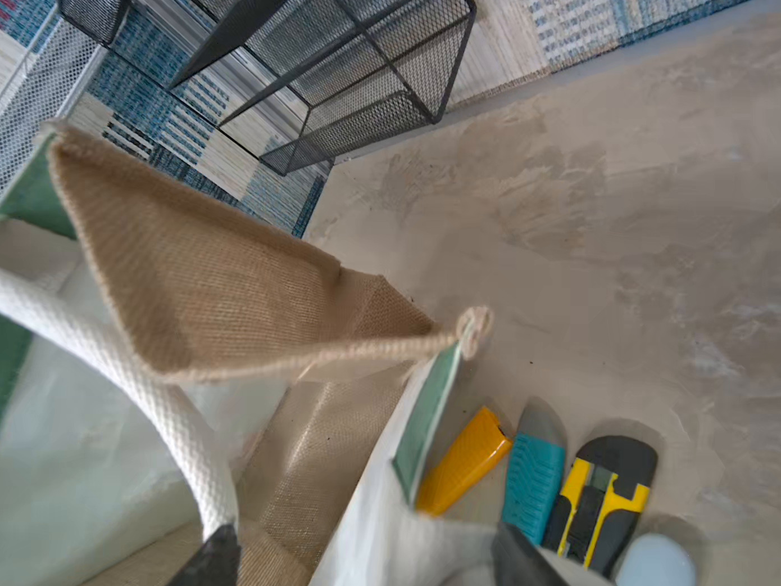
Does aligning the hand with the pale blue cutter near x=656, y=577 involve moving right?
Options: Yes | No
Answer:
Yes
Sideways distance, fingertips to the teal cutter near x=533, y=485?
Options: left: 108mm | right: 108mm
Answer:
right: 108mm
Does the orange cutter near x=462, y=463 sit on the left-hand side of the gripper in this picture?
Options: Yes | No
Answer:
No
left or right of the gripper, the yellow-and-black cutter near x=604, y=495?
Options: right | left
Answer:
right
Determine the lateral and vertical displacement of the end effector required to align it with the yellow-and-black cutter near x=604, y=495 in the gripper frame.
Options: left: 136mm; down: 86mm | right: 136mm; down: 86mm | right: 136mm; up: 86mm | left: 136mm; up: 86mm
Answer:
right: 136mm; down: 86mm
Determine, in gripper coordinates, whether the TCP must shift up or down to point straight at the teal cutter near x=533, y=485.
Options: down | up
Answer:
down
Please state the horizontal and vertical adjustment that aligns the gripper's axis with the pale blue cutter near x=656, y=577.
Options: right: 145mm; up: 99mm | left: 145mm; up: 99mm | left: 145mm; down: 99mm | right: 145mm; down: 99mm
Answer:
right: 145mm; down: 99mm
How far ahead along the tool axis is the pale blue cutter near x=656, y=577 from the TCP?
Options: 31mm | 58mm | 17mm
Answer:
58mm
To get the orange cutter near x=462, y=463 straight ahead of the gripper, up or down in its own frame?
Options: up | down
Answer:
down
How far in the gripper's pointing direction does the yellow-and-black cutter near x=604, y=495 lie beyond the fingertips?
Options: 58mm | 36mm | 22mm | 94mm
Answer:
94mm
